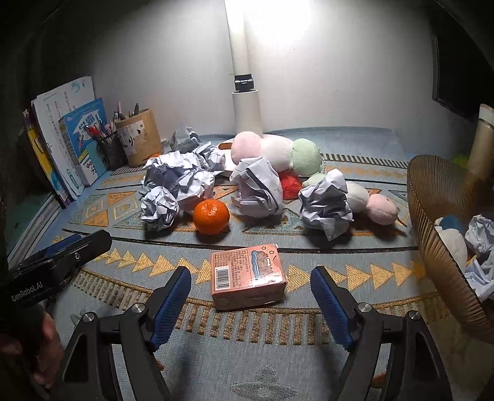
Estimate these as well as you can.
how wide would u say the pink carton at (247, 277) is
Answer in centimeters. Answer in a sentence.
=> In reality, the pink carton at (247, 277) is 5.6 centimeters wide.
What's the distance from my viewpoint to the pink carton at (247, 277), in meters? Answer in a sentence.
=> In this image, the depth of the pink carton at (247, 277) is roughly 0.139 meters.
